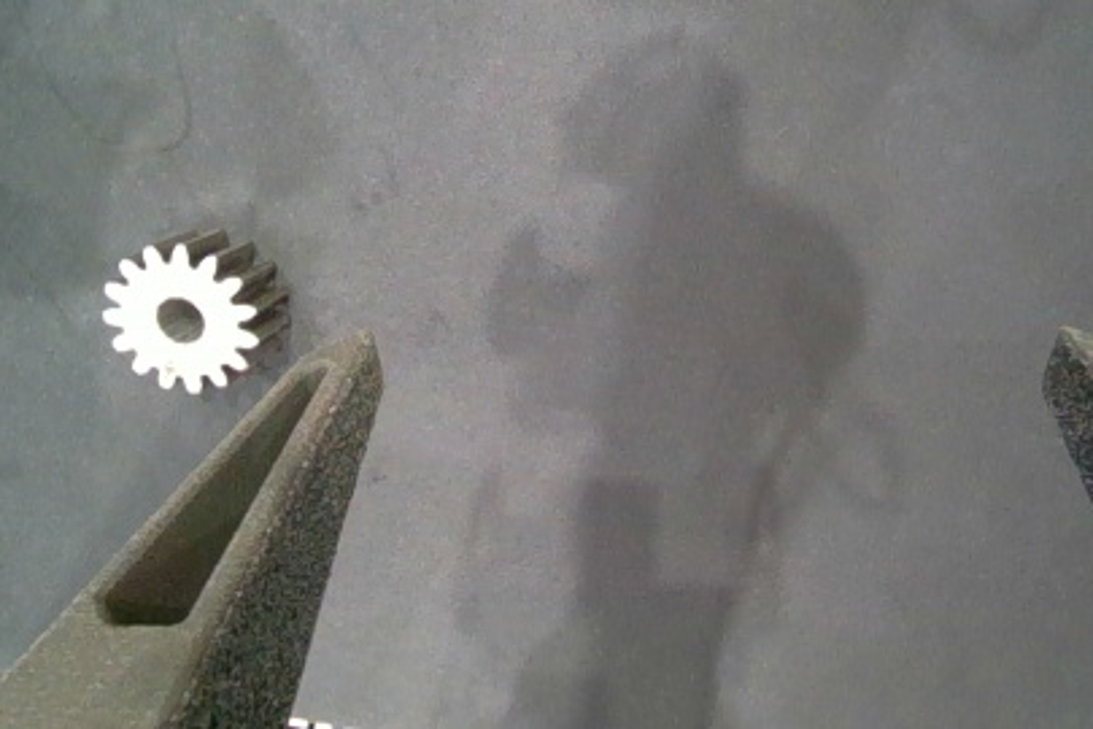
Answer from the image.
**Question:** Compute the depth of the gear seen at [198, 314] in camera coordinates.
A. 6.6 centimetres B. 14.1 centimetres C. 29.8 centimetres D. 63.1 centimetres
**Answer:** C.

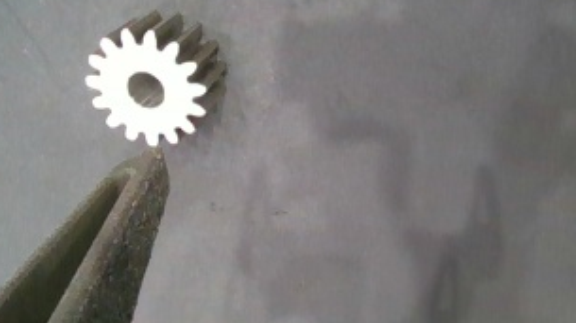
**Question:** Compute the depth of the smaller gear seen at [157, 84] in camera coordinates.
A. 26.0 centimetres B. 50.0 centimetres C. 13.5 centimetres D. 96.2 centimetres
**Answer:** A.

